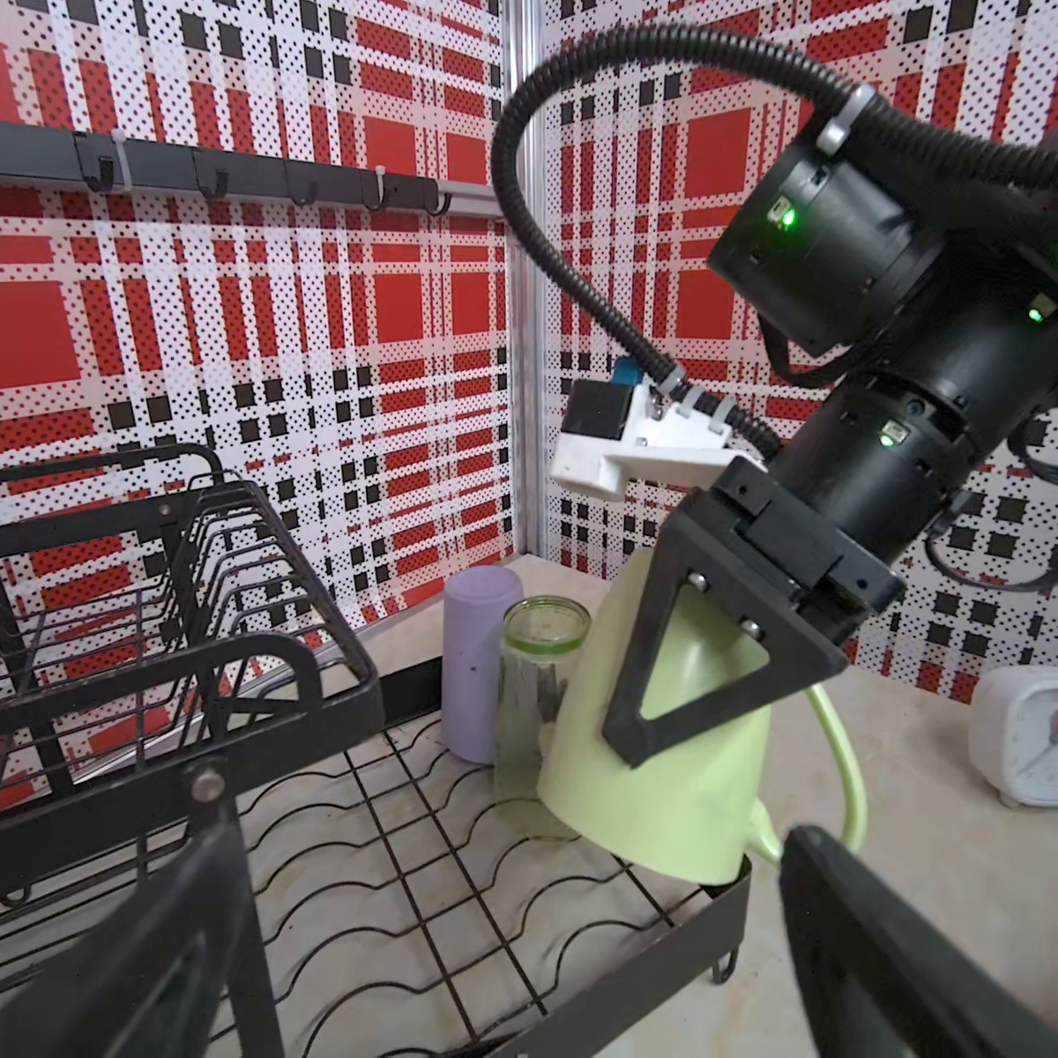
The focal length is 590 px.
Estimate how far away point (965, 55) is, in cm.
48.1
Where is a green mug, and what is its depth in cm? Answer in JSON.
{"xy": [676, 813], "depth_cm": 20.8}
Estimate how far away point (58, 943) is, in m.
0.361
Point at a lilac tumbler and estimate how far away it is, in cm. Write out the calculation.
Pixel: (482, 589)
Opposite edges: (455, 755), (488, 566)
Size in pixels = √((488 - 455)² + (755 - 566)²) = 192 px
Real size ≈ 14.7 cm
Distance from the camera = focal length · real size / size in pixels = 590 · 14.7 / 192 = 45.2 cm
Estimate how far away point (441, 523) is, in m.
0.832
